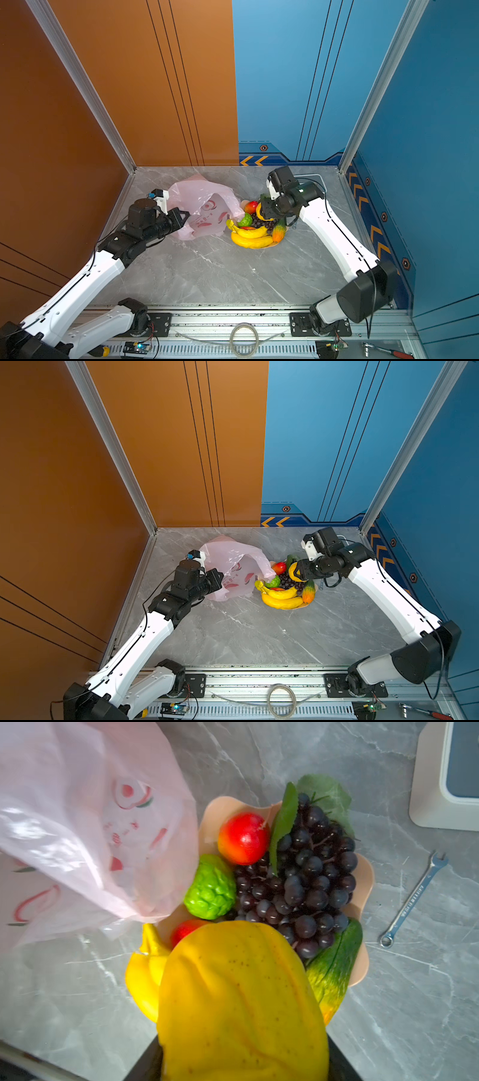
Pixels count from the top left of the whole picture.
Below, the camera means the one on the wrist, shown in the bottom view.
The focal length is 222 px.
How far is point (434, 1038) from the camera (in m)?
0.269
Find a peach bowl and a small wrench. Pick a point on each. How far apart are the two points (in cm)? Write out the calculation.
Peach bowl: at (224, 808), depth: about 25.2 cm
Small wrench: at (413, 900), depth: about 27.4 cm
Gap across the image: about 25.1 cm
Depth gap = 27.4 - 25.2 = 2.2 cm
Total distance = sqrt(gap across the image^2 + depth gap^2) = sqrt(25.1^2 + 2.2^2) = 25.2 cm
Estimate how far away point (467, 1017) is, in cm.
26.4
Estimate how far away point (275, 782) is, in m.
0.309
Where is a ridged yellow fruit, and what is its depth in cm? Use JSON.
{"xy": [240, 1012], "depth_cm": 7.0}
